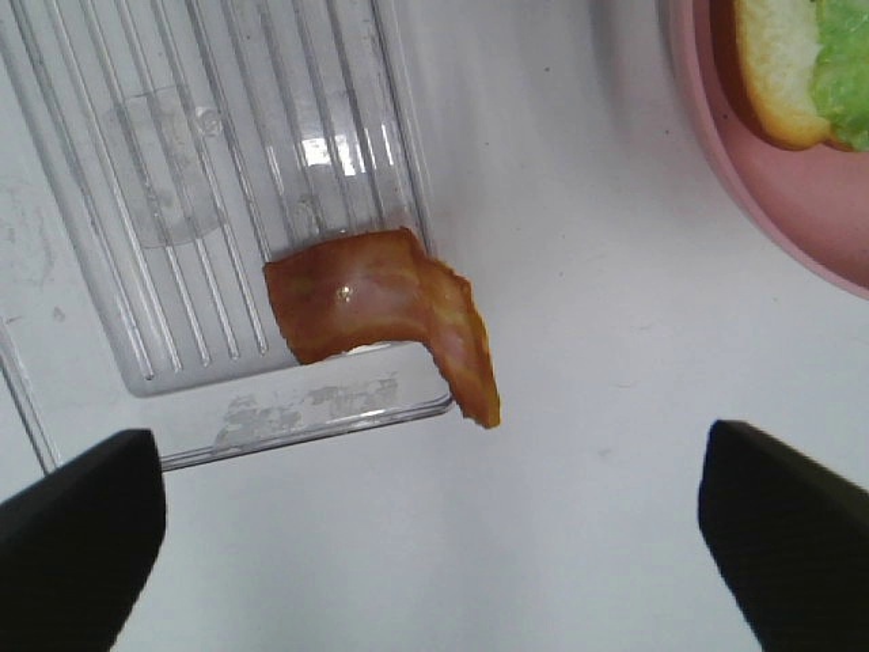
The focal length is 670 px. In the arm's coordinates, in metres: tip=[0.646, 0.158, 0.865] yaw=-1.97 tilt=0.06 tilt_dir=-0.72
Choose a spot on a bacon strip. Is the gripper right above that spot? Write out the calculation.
Bacon strip: at (387, 310)
Where the gripper would land: (422, 316)
Offset right in the image ≈ -0.011 m
Offset up in the image ≈ -0.012 m
Image right, in the arm's axes = (cos(yaw), sin(yaw)) = (cos(-1.97), sin(-1.97)) = (-0.389, -0.921)
Image up, in the arm's axes = (-sin(yaw), cos(yaw)) = (0.921, -0.389)
Move = offset right × image right + offset up × image up = -0.011 × (-0.389, -0.921) + (-0.012) × (0.921, -0.389) = (-0.007, 0.015) m
New position = tip + move = (0.646, 0.158) + (-0.007, 0.015) = (0.639, 0.173) m
Distance to move = √((-0.007)² + 0.015²) = 0.017 m
Lined up (within 0.02 m)? 0.017 < 0.02, so yes
